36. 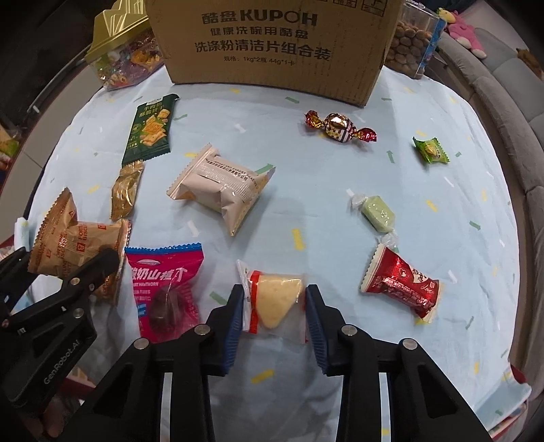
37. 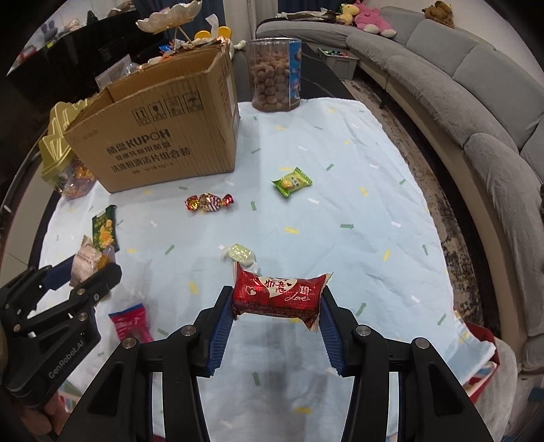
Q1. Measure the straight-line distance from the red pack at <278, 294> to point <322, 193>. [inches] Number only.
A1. 7.1

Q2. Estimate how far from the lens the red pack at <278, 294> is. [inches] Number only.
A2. 4.0

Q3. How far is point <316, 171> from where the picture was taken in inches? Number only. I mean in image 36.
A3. 6.1

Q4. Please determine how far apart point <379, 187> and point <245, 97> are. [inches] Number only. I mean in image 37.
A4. 13.3

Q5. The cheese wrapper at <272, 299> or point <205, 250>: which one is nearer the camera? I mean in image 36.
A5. cheese wrapper at <272, 299>

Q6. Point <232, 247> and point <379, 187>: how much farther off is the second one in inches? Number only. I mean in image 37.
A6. 1.4

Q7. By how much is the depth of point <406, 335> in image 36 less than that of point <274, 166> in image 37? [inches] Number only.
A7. 6.3

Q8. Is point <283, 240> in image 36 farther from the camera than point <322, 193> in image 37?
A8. no

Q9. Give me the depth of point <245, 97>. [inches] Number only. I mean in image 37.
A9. 15.2

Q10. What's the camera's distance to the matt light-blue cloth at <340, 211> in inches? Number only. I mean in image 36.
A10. 5.7

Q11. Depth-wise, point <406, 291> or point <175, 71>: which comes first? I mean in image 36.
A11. point <406, 291>

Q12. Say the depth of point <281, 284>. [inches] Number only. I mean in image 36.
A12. 4.6

